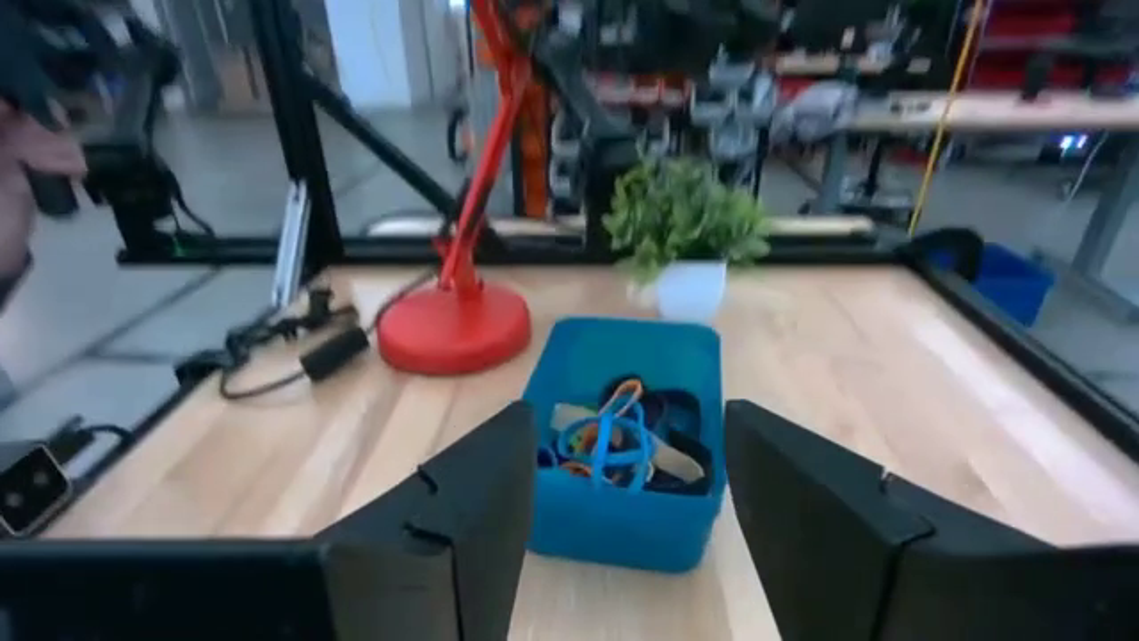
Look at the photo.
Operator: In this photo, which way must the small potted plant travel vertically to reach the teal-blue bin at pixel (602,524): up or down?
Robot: down
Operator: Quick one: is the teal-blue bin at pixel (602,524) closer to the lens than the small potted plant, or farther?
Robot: closer
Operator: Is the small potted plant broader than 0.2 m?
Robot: nope
